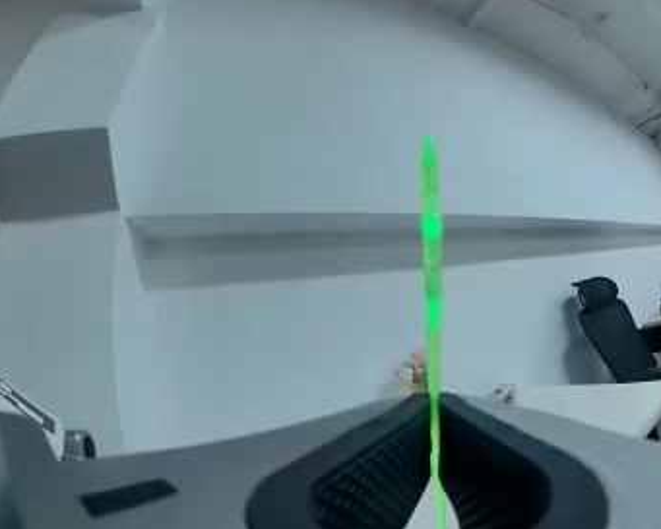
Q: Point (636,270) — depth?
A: 147.0 centimeters or so.
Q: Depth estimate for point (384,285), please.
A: Estimated at 103.1 centimeters.
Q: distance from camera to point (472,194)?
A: Its depth is about 105.3 centimeters.
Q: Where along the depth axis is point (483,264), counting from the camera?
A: I'd say 115.0 centimeters.
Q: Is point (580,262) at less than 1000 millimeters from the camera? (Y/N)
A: N
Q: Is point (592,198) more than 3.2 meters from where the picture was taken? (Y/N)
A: N
